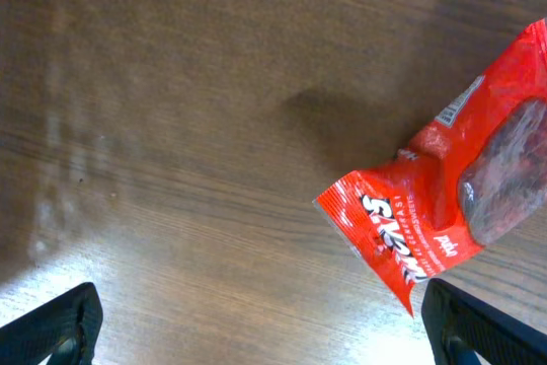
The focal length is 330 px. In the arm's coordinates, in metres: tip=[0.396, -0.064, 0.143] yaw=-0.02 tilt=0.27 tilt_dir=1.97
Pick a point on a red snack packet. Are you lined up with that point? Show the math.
Red snack packet: pixel (419, 209)
Going straight down, the gripper lands at: (285, 186)
Error right in the picture ≈ 0.077 m
Error up in the picture ≈ 0.003 m
Picture right, in the arm's axes = (cos(yaw), sin(yaw)) = (cos(-0.02), sin(-0.02)) = (1.000, -0.020)
Picture up, in the arm's axes = (-sin(yaw), cos(yaw)) = (0.020, 1.000)
Move = error right · picture right + error up · picture up = 0.077 · (1.000, -0.020) + 0.003 · (0.020, 1.000) = (0.077, 0.001) m
Goal = tip + move = (0.396, -0.064) + (0.077, 0.001) = (0.473, -0.063) m
Length of the move = √(0.077² + 0.001²) = 0.077 m
Lined up (within 0.02 m)? 0.077 ≥ 0.02, so no
